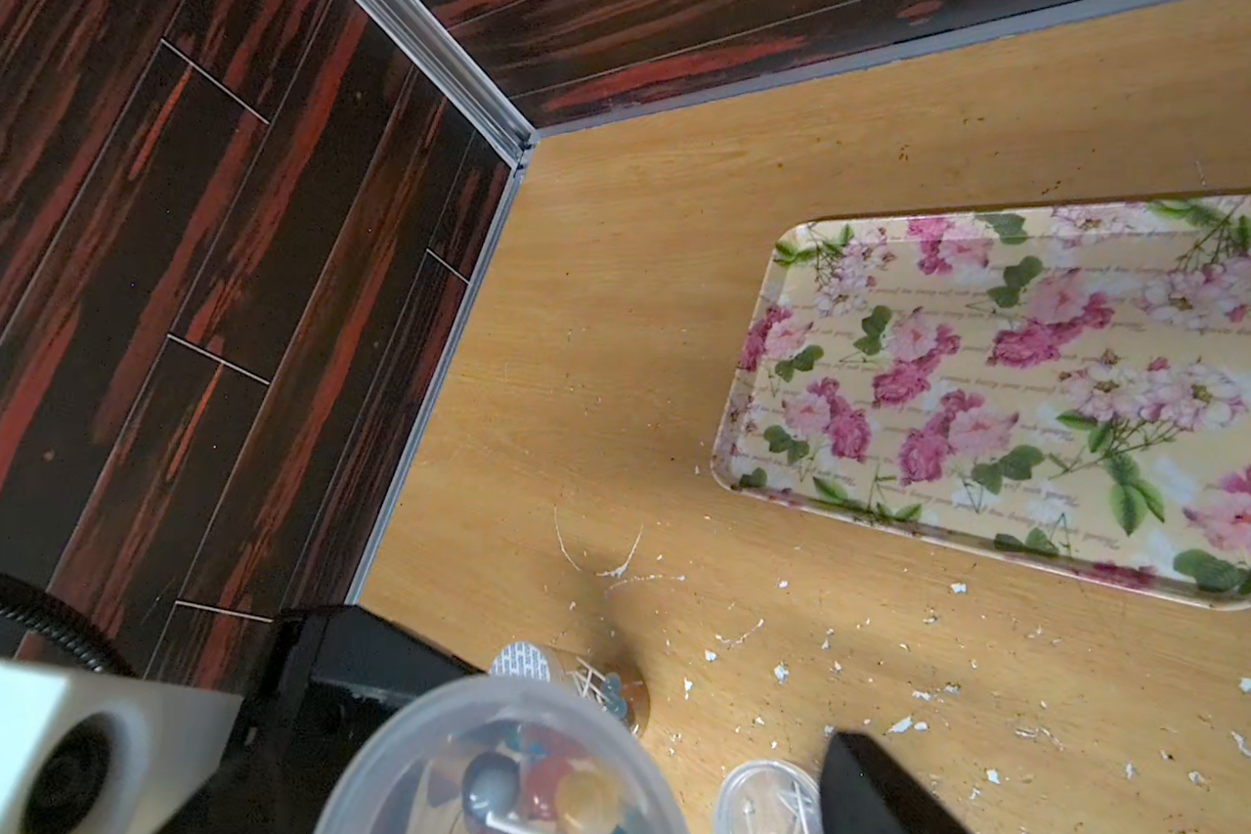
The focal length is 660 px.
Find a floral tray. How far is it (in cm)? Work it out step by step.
Position in the image: (1024, 385)
Edge pixels: (992, 551), (1061, 205)
Apparent size = sqrt((1061 - 992)^2 + (551 - 205)^2) = 353 px
Physical size: about 21.1 cm
Depth = focal length * physical size / apparent size = 660 * 21.1 / 353 = 39.5 cm
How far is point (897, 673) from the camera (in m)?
0.388
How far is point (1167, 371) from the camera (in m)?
0.357
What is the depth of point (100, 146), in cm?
57.9
